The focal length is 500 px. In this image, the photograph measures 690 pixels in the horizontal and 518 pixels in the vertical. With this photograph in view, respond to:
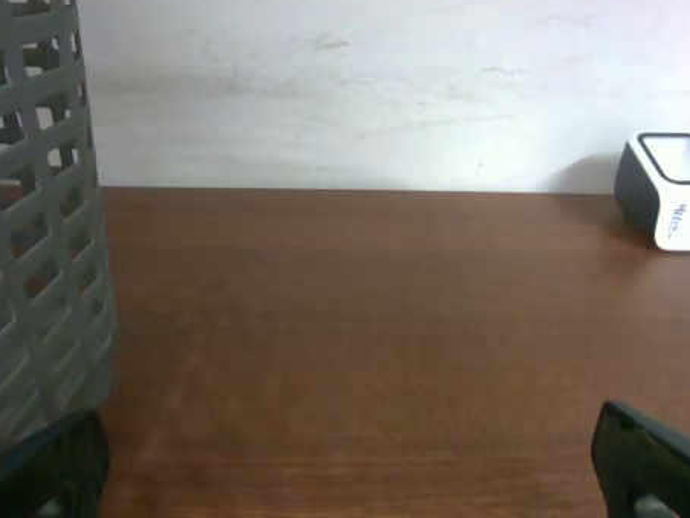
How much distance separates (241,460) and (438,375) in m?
0.14

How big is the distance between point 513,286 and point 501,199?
19.2cm

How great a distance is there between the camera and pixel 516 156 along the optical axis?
60.8 centimetres

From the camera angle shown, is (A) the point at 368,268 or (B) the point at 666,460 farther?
(A) the point at 368,268

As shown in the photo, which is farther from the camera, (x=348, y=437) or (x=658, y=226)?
(x=658, y=226)

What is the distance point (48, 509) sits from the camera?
82 millimetres

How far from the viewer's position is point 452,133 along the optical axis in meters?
0.60

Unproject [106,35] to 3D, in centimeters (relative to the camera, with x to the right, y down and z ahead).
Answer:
(-27.1, -25.3, 56.2)

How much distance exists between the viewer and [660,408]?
31.6 cm

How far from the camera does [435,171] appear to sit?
623mm

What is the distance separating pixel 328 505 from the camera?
0.864 feet

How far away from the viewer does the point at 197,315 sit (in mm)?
403

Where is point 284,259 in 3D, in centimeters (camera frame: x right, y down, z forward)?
(-5.8, 0.0, 47.9)

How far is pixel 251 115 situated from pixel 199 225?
155mm

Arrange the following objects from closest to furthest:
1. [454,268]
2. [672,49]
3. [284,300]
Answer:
1. [284,300]
2. [454,268]
3. [672,49]

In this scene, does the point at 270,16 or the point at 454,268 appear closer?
the point at 454,268

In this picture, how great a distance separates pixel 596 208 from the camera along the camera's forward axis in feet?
1.89

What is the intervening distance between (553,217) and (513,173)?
0.09m

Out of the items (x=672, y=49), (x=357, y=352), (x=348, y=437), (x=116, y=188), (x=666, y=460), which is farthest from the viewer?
(x=116, y=188)

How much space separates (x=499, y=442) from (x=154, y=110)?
1.746 ft

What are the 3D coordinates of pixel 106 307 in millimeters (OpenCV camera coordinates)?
(-148, 30, 308)

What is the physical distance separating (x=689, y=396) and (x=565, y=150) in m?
0.36

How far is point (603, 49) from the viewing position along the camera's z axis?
54.1 cm
